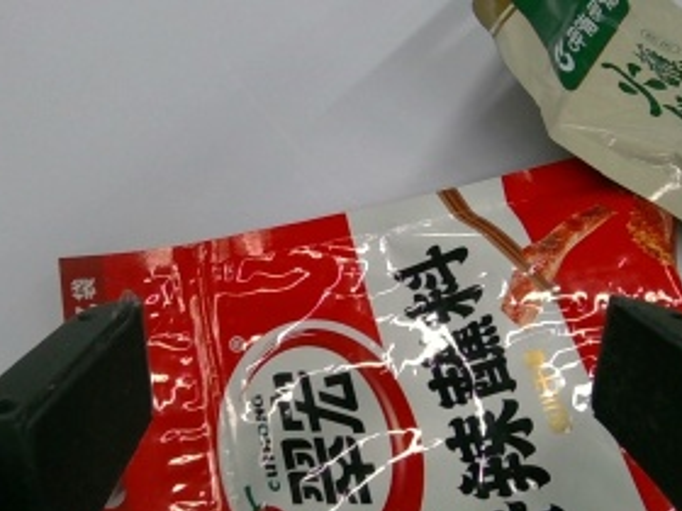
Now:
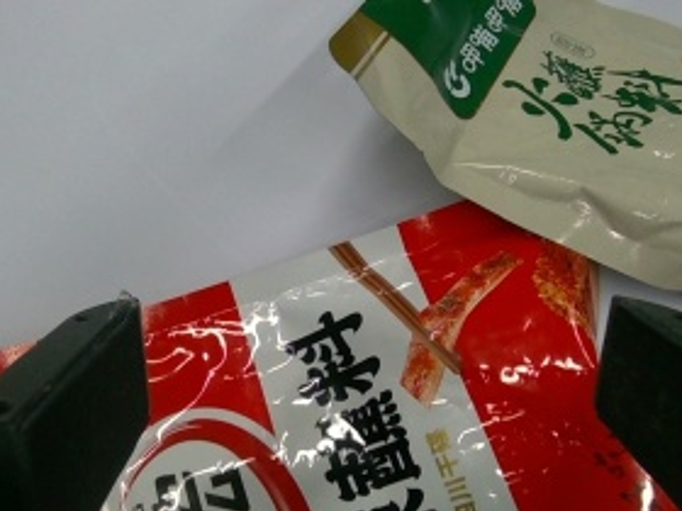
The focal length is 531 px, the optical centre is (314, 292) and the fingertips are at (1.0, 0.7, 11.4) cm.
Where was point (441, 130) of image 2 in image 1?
[552, 94]
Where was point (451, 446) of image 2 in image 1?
[546, 364]
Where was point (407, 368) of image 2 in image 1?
[508, 296]
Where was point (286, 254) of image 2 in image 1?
[393, 197]
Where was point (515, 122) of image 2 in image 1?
[612, 98]
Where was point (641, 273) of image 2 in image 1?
out of view
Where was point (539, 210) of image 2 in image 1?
[635, 170]
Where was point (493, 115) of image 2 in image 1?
[593, 89]
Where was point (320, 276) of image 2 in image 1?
[428, 216]
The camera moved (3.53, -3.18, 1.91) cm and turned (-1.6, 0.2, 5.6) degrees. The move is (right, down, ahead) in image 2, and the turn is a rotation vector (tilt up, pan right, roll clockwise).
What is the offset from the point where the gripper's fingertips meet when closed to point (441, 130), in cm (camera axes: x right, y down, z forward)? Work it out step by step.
In image 1: (552, 94)
Lens distortion: small
With the camera's turn undone = (552, 94) rotated by (1.6, -0.2, -5.6) degrees = (531, 55)
Shift in x = 531 - 441 = 90 px
Pixels from centre = 531 - 314 = 217 px
Depth = (focal length * move right - pixels from centre * move ahead) / shift = (531 * 3.53 - 217 * 1.91) / 90 = (1874.43 - 414.47) / 90 = 1459.96 / 90 = 16.2 cm
Right of the camera = (x - centre x) * depth / focal length = (441 - 314) * 16.2 / 531 = 3.9 cm
Down from the camera = (y - centre y) * depth / focal length = (130 - 292) * 16.2 / 531 = -4.9 cm
From the fingertips = (right, down, depth) - fingertips = (3.9, -4.9, 16.2) - (1.0, 0.7, 11.4) = (2.9, -5.6, 4.8) cm
Would closing now pinch that exact spot? no
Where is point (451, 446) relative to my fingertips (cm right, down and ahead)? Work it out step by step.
In image 1: (546, 364)
Lens distortion: small
With the camera's turn undone = (546, 364) rotated by (1.6, -0.2, -5.6) degrees = (548, 326)
Shift in y = 326 - 446 = -120 px
Pixels from centre = 326 - 292 = 34 px
Depth = (focal length * move down - pixels from centre * move ahead) / shift = (531 * (-3.18) - 34 * 1.91) / (-120) = (-1688.58 - 64.94) / (-120) = -1753.52 / (-120) = 14.6 cm
Right of the camera = (x - centre x) * depth / focal length = (451 - 314) * 14.6 / 531 = 3.8 cm
Down from the camera = (y - centre y) * depth / focal length = (446 - 292) * 14.6 / 531 = 4.2 cm
From the fingertips = (right, down, depth) - fingertips = (3.8, 4.2, 14.6) - (1.0, 0.7, 11.4) = (2.8, 3.5, 3.2) cm
Would closing now pinch that exact spot? no
